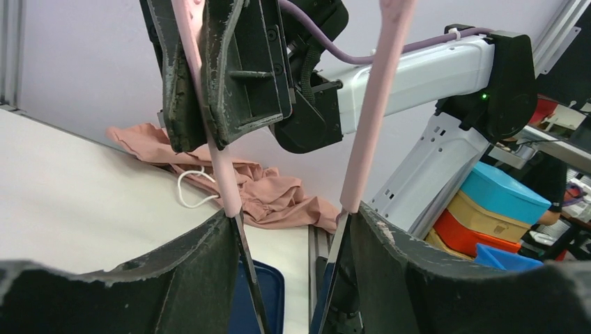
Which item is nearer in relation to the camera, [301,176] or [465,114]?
[465,114]

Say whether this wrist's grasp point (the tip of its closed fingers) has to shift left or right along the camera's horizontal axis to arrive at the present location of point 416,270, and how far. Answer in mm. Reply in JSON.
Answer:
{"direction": "right", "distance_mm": 28}

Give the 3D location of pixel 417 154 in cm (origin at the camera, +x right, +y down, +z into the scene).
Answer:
(15.4, -1.7, 39.8)

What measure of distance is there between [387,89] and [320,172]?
0.637 meters

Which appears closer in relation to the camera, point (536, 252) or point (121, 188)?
point (121, 188)

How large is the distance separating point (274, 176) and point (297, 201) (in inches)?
3.25

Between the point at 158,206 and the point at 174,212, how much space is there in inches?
1.19

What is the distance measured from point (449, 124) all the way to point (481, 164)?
19.83 inches

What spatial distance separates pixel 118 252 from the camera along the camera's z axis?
0.416 metres

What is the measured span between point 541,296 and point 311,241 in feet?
2.009

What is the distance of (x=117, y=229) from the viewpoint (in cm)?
45.0

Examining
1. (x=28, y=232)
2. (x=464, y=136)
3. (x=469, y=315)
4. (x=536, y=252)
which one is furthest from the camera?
(x=536, y=252)

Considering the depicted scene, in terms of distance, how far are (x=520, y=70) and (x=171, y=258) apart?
1.253ft

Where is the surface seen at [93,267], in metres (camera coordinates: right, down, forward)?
(-0.263, 0.127, 0.380)

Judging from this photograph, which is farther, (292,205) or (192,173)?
(292,205)

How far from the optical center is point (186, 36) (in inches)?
4.04

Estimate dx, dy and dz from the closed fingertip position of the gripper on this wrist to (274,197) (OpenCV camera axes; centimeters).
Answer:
(-5.1, 4.4, 48.4)

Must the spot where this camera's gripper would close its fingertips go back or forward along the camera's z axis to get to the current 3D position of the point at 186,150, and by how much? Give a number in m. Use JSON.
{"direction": "back", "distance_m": 0.054}

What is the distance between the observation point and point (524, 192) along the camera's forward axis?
0.689 metres

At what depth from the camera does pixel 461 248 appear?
709mm

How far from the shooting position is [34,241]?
0.380 metres

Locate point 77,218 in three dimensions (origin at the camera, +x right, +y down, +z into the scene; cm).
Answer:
(-32.7, 7.4, 43.9)

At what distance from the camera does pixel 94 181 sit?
522 millimetres

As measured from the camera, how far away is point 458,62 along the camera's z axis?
12.11 inches

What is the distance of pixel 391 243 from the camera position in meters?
0.089

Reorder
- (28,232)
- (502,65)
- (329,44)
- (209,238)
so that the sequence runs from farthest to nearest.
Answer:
(28,232)
(502,65)
(329,44)
(209,238)

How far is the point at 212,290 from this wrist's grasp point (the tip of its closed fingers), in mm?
64
